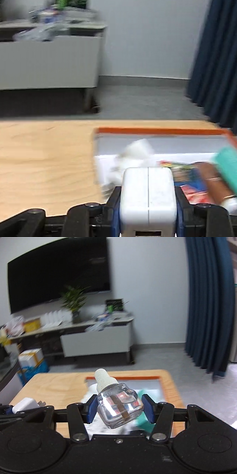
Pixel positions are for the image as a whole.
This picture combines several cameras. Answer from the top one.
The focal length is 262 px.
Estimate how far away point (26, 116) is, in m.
1.176
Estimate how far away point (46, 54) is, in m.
0.983
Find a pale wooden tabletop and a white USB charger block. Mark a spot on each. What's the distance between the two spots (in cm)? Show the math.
Pale wooden tabletop: at (2, 168), depth ≈ 33.1 cm
White USB charger block: at (148, 211), depth ≈ 11.5 cm
Difference in the image plane ≈ 20.9 cm
Depth difference = 33.1 - 11.5 = 21.6 cm
Straight-line distance = √(difference in the image plane² + depth difference²) = √(20.9² + 21.6²) = 30.1 cm
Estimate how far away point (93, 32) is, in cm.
112.4
